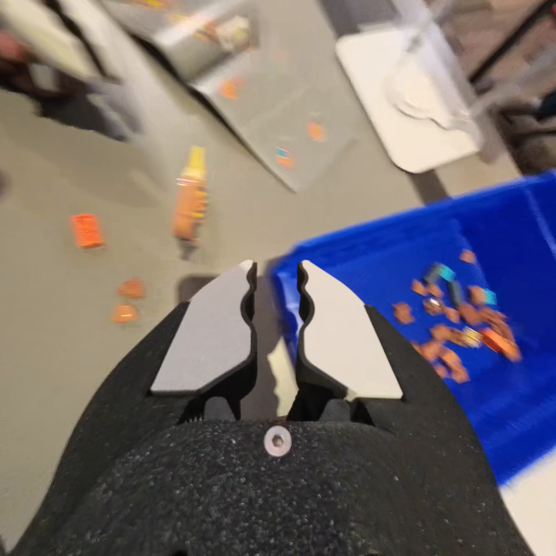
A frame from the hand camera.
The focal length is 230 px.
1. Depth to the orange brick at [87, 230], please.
approximately 23.2 centimetres
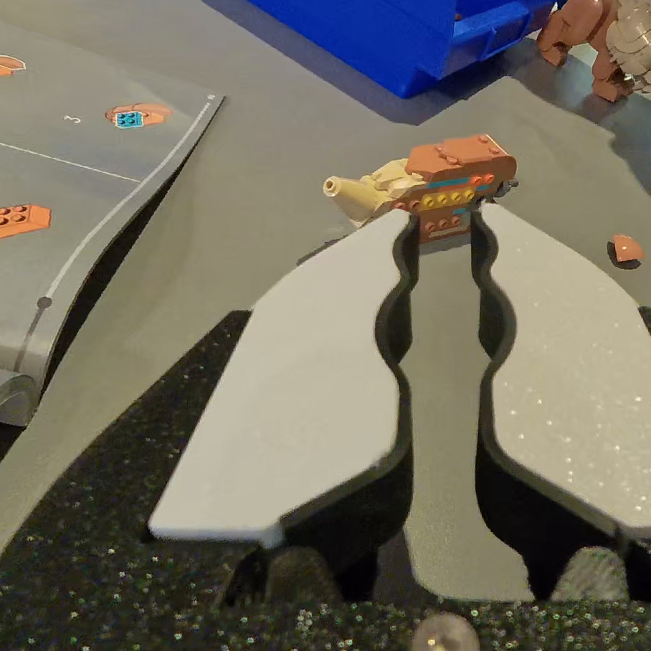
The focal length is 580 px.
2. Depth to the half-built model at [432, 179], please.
approximately 22.5 centimetres
